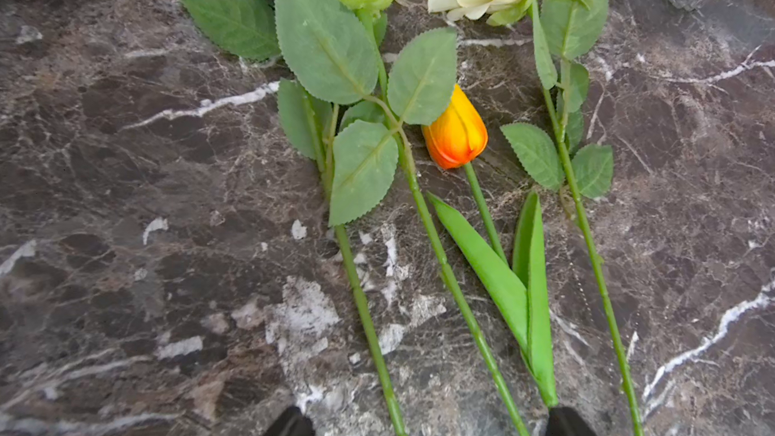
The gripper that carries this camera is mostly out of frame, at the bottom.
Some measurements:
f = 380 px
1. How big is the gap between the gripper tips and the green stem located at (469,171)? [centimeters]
14.0 cm away.
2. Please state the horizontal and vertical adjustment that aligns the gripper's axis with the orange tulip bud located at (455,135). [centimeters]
Move 1.4 cm right and 3.1 cm up.
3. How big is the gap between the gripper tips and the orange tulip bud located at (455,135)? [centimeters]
13.8 cm away.
